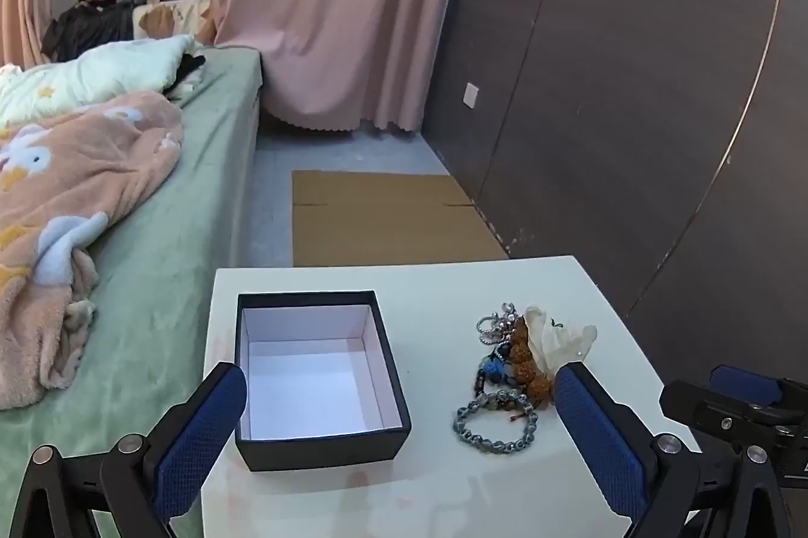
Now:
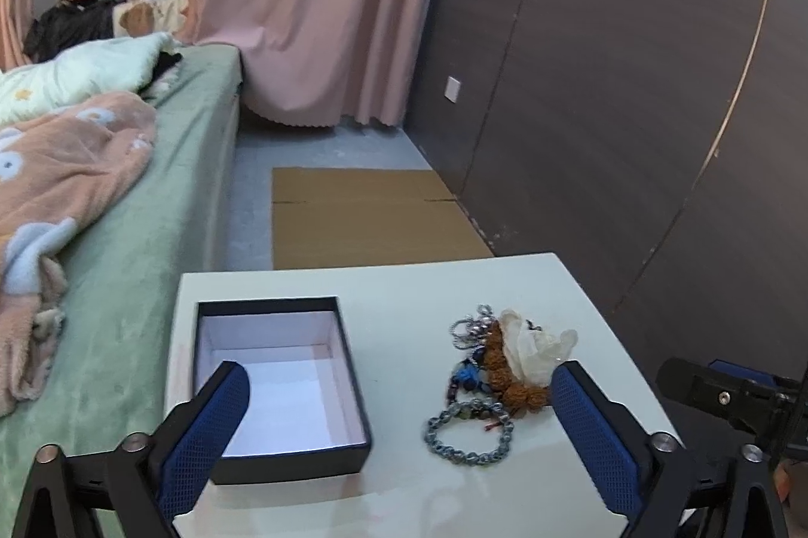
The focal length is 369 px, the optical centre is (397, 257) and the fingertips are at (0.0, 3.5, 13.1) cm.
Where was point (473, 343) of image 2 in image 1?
[498, 338]
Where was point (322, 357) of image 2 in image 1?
[356, 350]
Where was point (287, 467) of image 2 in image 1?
[325, 451]
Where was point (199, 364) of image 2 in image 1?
[239, 354]
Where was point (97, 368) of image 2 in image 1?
[130, 359]
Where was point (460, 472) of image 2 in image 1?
[487, 460]
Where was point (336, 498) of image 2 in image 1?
[373, 482]
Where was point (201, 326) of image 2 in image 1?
[242, 317]
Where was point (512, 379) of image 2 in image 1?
[536, 372]
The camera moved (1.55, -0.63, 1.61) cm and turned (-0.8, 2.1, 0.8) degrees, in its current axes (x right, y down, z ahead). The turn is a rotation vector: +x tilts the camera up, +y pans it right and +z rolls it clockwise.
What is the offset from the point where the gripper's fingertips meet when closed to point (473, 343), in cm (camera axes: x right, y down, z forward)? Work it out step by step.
In image 1: (498, 338)
Lens distortion: too large to triangulate
Estimated depth ≈ 32.4 cm
Right of the camera ≈ 6.9 cm
Down from the camera ≈ 7.8 cm
From the fingertips = (right, down, depth) - fingertips = (6.9, 7.8, 32.4) - (0.0, 3.5, 13.1) = (6.9, 4.3, 19.3) cm
Between the fingers? no
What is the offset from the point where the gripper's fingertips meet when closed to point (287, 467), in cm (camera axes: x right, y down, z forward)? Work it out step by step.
In image 1: (325, 451)
Lens distortion: too large to triangulate
Estimated depth ≈ 18.1 cm
Right of the camera ≈ -6.4 cm
Down from the camera ≈ 12.2 cm
From the fingertips = (right, down, depth) - fingertips = (-6.4, 12.2, 18.1) - (0.0, 3.5, 13.1) = (-6.4, 8.7, 5.0) cm
Between the fingers? no
